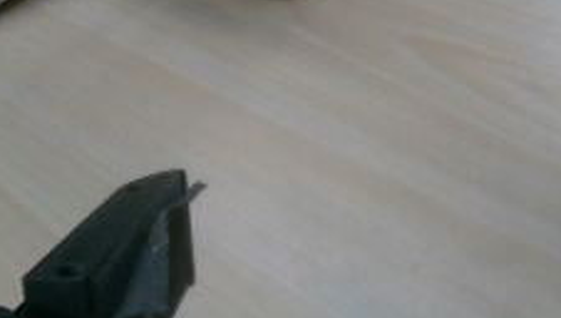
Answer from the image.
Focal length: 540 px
Query: Which one is deeper in the image, point (13, 237) or point (239, 28)?
[A] point (239, 28) [B] point (13, 237)
Result: [A] point (239, 28)
Query: Looking at this photo, would you say point (222, 38) is nearer to the camera than point (249, 199)?
[A] No [B] Yes
Result: [A] No
Query: Which is at less depth: point (326, 11) or point (279, 180)?
[A] point (326, 11) [B] point (279, 180)
Result: [B] point (279, 180)
Query: What depth would a depth sensor at the camera report for point (502, 33)?
[A] 21 centimetres [B] 34 centimetres
Result: [A] 21 centimetres
Query: Give an estimate of the distance between point (249, 199) and point (326, 11).
[A] 41 centimetres [B] 21 centimetres [C] 10 centimetres
Result: [C] 10 centimetres
Query: Quick check: how far is point (239, 28) from point (13, 237)?
[A] 9 centimetres [B] 26 centimetres [C] 18 centimetres [D] 13 centimetres
Result: [D] 13 centimetres
